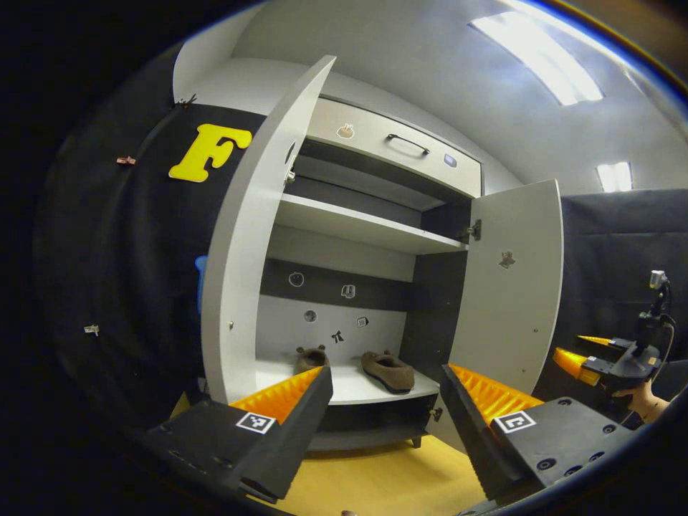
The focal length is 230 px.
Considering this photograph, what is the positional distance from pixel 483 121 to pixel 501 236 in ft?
7.544

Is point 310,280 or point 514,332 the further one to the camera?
point 310,280

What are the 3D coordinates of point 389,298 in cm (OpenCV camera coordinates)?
(15.2, 15.7, 75.4)

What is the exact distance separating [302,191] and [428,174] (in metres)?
0.399

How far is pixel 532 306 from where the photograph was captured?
310 mm

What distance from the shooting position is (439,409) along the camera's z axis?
1.482ft

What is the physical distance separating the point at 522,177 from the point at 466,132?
48.25 inches

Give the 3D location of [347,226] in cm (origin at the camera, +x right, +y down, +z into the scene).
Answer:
(0.8, -8.7, 56.1)

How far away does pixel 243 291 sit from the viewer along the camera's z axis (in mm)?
229

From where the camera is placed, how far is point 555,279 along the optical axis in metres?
0.271

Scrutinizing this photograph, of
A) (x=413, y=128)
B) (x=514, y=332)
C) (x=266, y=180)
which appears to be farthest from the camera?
(x=413, y=128)

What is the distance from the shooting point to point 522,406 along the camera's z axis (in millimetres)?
61

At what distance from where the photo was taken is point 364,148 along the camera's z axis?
47.5cm

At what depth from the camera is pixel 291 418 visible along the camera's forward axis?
8.1cm

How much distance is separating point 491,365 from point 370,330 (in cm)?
42.7

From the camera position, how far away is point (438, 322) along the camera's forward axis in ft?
1.915

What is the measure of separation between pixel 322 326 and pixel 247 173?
2.036ft

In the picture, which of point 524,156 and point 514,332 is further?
point 524,156

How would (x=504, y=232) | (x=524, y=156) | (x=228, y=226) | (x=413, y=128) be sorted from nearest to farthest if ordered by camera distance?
1. (x=228, y=226)
2. (x=504, y=232)
3. (x=413, y=128)
4. (x=524, y=156)

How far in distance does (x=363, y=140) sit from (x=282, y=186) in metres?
0.242

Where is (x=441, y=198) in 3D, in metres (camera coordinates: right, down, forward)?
(0.282, -0.206, 0.614)

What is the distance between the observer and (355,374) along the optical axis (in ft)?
1.928
